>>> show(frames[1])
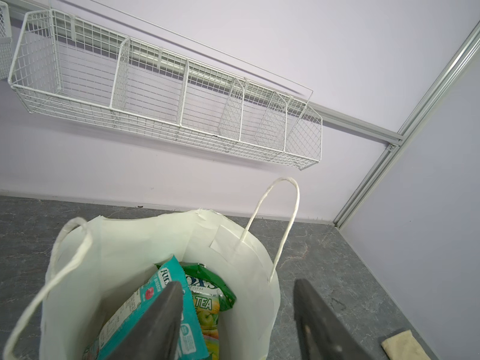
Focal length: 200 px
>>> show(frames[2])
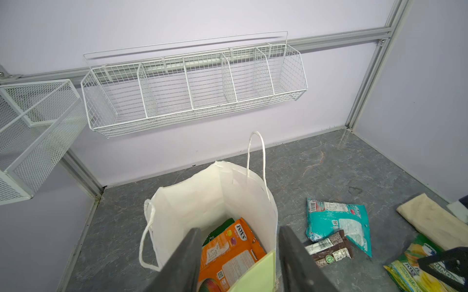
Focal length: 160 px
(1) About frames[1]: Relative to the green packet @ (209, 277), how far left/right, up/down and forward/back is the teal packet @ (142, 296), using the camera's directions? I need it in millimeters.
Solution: 78 millimetres left, 0 millimetres down and 47 millimetres back.
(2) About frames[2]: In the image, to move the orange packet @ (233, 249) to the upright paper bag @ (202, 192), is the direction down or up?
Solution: Up.
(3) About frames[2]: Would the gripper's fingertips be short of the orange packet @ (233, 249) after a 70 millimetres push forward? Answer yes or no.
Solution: Yes.
